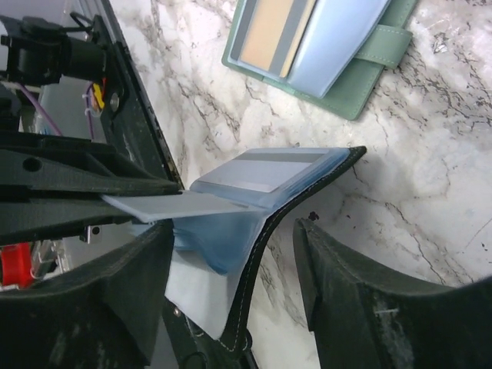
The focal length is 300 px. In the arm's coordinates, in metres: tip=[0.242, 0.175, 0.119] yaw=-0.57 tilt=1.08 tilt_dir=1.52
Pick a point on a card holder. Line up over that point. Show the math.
Card holder: pixel (383, 49)
Spot straight below the gripper: (247, 224)
Offset right in the image ≈ 0.041 m
Offset up in the image ≈ 0.103 m
Image right, in the arm's axes = (cos(yaw), sin(yaw)) = (cos(-0.57), sin(-0.57)) = (0.842, -0.540)
Image up, in the arm's axes = (-sin(yaw), cos(yaw)) = (0.540, 0.842)
Move = offset right × image right + offset up × image up = 0.041 × (0.842, -0.540) + 0.103 × (0.540, 0.842) = (0.090, 0.065) m
Goal = tip + move = (0.242, 0.175) + (0.090, 0.065) = (0.332, 0.240) m
Length of the move = √(0.090² + 0.065²) = 0.111 m
Already lined up (within 0.02 m)? 0.111 ≥ 0.02, so no
